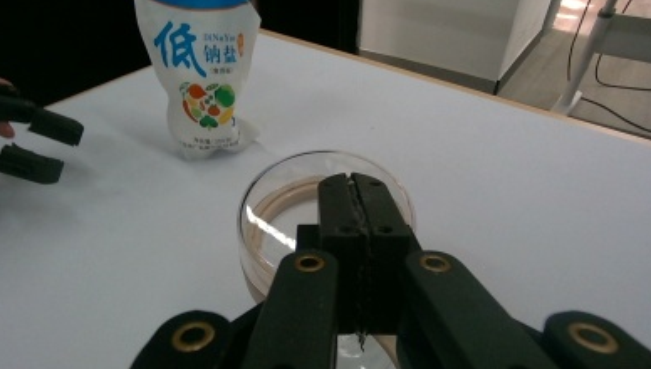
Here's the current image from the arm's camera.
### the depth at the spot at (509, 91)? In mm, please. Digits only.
1730

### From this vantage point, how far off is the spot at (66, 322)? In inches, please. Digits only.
9.3

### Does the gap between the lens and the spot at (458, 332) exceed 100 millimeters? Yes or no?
No

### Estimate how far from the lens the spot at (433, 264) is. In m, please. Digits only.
0.073

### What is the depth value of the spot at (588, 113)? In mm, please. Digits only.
1582

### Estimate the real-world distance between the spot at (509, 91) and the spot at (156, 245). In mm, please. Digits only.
1825

